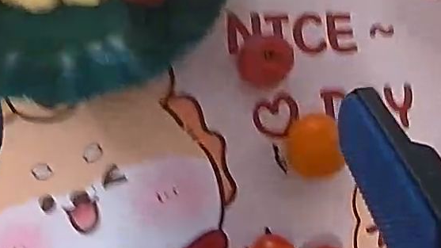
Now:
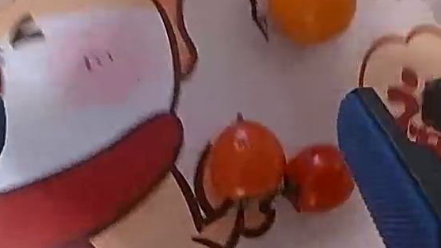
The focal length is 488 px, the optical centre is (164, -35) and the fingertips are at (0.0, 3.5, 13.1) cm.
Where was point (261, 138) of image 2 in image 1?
[281, 244]
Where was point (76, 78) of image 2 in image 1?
[152, 208]
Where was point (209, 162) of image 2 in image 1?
out of view
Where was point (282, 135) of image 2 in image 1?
[296, 242]
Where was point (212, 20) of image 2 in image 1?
[247, 164]
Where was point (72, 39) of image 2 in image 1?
[147, 181]
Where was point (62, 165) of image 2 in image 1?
out of view
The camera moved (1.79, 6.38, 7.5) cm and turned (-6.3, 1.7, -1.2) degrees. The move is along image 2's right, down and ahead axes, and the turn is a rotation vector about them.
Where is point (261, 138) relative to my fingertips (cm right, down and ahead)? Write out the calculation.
Same point in image 1: (281, 244)
Lens distortion: too large to triangulate
Estimated depth ≈ 16.7 cm
Right of the camera ≈ 3.5 cm
Down from the camera ≈ 6.3 cm
Offset = (right, down, depth) - fingertips = (3.5, 6.3, 16.7) - (0.0, 3.5, 13.1) = (3.5, 2.8, 3.6) cm
Would the fingertips close on that exact spot? no
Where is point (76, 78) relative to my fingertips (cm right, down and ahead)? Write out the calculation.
Same point in image 1: (152, 208)
Lens distortion: too large to triangulate
Estimated depth ≈ 18.9 cm
Right of the camera ≈ -3.5 cm
Down from the camera ≈ 4.5 cm
Offset = (right, down, depth) - fingertips = (-3.5, 4.5, 18.9) - (0.0, 3.5, 13.1) = (-3.5, 1.0, 5.8) cm
Would the fingertips close on that exact spot? no
